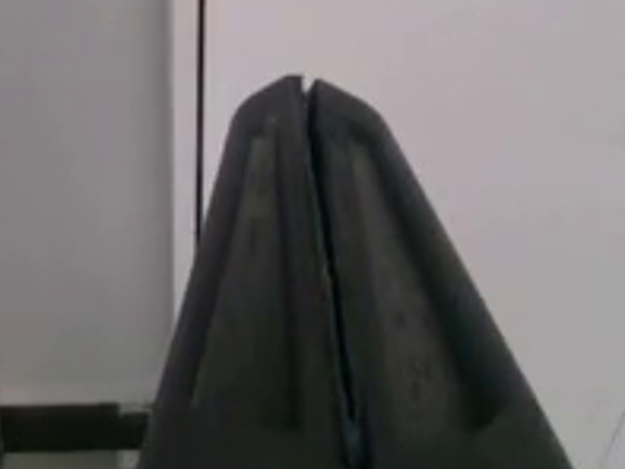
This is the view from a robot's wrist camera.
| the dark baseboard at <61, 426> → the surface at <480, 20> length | 25.0 inches. |
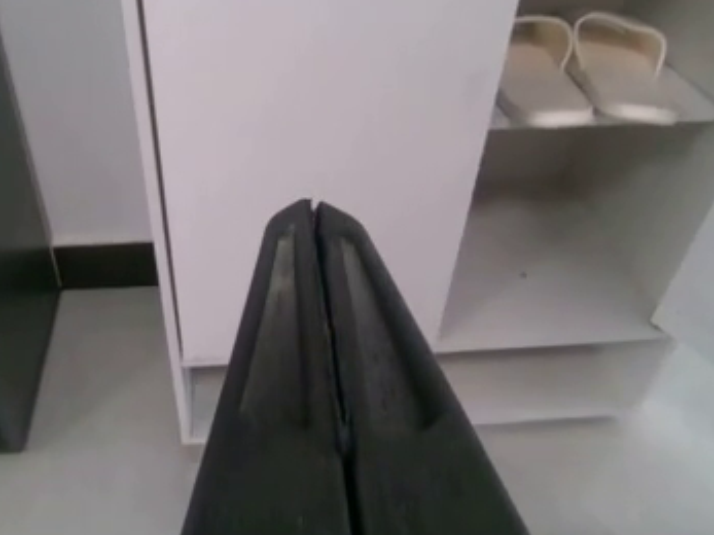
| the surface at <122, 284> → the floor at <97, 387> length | 5.9 inches. |
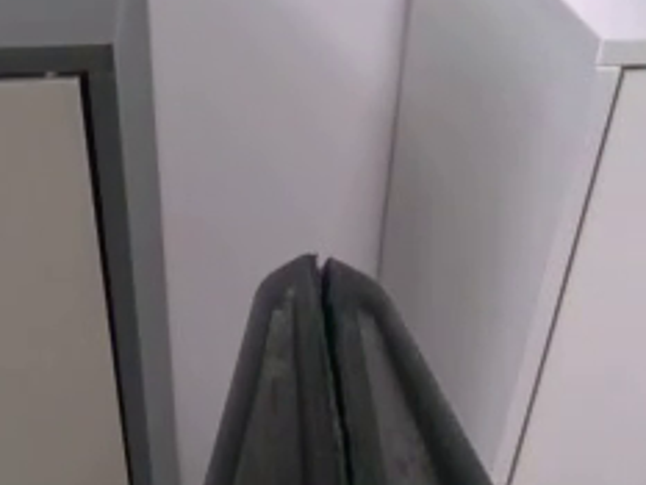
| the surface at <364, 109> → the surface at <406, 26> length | 2.1 inches. |
